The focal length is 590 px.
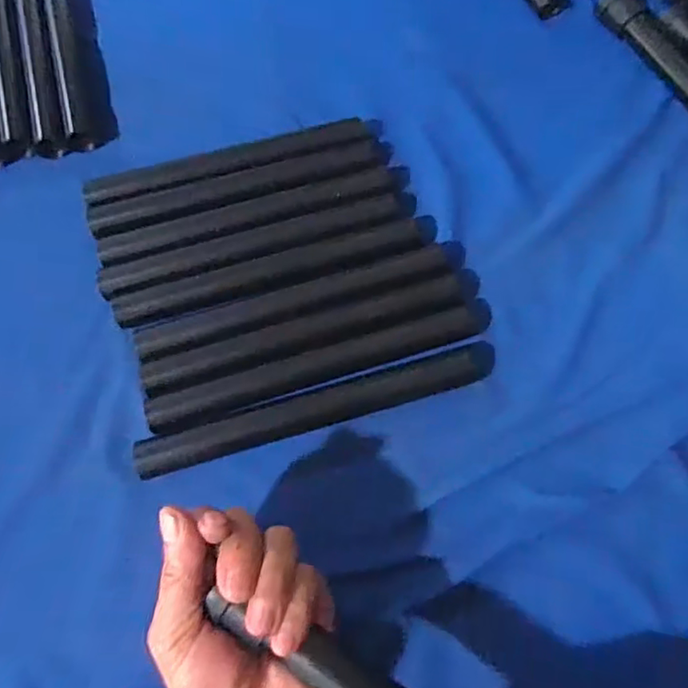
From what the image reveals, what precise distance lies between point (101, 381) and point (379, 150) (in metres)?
0.272

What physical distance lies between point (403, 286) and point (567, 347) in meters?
0.121

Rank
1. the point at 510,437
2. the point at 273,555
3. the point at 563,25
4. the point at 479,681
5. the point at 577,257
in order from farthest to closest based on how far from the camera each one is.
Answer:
the point at 563,25
the point at 577,257
the point at 510,437
the point at 479,681
the point at 273,555

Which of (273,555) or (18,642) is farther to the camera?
(18,642)

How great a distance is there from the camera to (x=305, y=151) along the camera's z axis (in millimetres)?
468

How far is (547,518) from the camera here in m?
0.368

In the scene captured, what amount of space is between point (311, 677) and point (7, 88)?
1.683 feet

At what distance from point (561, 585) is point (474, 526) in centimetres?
5.9

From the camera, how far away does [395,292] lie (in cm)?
42.2

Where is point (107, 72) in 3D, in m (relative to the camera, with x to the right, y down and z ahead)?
(-0.211, -0.246, 0.522)

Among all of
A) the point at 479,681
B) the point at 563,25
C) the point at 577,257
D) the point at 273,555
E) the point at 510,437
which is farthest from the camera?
the point at 563,25

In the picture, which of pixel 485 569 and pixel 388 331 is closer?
pixel 485 569

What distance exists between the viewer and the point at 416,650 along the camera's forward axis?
348mm

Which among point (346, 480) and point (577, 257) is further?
point (577, 257)

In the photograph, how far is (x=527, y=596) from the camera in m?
0.357

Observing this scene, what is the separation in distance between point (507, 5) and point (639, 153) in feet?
0.635

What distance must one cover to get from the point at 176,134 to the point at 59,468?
288 mm

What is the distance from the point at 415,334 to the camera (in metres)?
0.412

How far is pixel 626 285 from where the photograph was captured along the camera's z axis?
0.420m

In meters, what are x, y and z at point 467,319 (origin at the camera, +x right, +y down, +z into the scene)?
(0.086, -0.018, 0.405)

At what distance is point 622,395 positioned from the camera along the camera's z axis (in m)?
0.391

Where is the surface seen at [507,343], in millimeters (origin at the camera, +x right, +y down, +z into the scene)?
(113, -2, 407)

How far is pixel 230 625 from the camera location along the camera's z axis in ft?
0.951
